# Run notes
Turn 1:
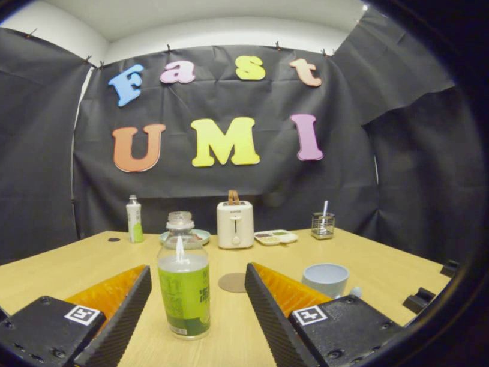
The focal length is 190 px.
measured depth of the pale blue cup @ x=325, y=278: 242 mm.
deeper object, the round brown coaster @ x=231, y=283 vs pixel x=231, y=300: The round brown coaster @ x=231, y=283.
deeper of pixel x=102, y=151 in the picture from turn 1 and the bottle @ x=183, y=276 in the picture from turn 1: Pixel x=102, y=151 in the picture from turn 1.
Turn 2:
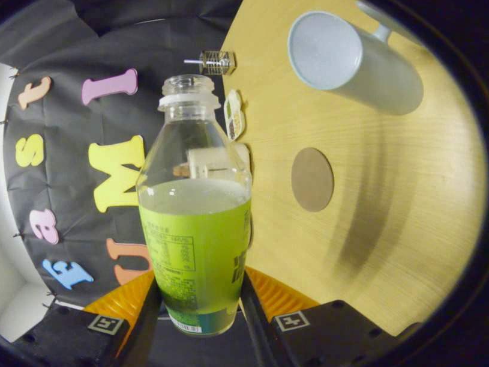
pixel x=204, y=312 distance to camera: 97 mm.
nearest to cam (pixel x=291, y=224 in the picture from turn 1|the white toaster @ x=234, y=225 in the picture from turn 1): The white toaster @ x=234, y=225 in the picture from turn 1.
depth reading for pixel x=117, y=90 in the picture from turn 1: 875 mm.
